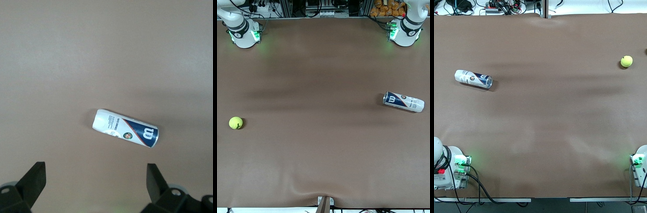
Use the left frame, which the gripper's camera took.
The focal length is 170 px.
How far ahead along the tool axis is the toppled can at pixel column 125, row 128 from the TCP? About 0.379 meters along the axis.
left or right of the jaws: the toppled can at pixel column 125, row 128 Right for the toppled can at pixel column 125, row 128.
